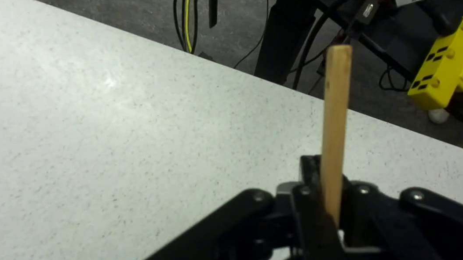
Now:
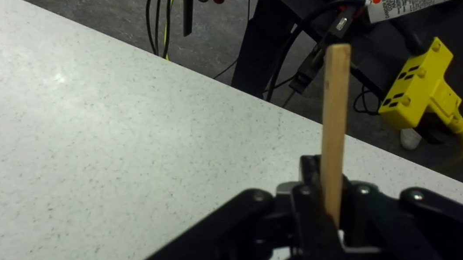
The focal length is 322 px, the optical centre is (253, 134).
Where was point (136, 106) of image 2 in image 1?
[179, 104]
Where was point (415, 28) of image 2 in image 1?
[443, 8]
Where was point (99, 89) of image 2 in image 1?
[145, 90]
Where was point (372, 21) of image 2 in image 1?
[398, 4]
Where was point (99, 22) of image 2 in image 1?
[122, 16]
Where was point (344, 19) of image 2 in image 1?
[371, 5]
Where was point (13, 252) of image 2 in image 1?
[88, 238]
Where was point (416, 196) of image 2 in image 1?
on the gripper
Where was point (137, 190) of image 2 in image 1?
[187, 180]
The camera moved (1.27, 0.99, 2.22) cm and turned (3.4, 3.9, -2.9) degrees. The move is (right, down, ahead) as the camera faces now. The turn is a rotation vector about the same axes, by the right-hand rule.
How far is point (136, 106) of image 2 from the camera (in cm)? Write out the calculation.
Match in image 1: (179, 104)
Lens distortion: small
Without the rotation = (179, 104) rotated by (-3.4, -3.9, 2.9) degrees = (157, 119)
Disparity in x = 157 - 136 = 21 px
Pixels from centre = 157 - 253 = -96 px
Depth = (focal length * move right - pixels from centre * move ahead) / disparity = (322 * 1.27 - (-96) * 2.22) / 21 = (408.94 - (-213.12)) / 21 = 622.06 / 21 = 29.6 cm
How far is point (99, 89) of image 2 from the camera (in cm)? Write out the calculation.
Match in image 1: (145, 90)
Lens distortion: small
Without the rotation = (145, 90) rotated by (-3.4, -3.9, 2.9) degrees = (123, 102)
Disparity in x = 123 - 99 = 24 px
Pixels from centre = 123 - 253 = -130 px
Depth = (focal length * move right - pixels from centre * move ahead) / disparity = (322 * 1.27 - (-130) * 2.22) / 24 = (408.94 - (-288.6)) / 24 = 697.54 / 24 = 29.1 cm
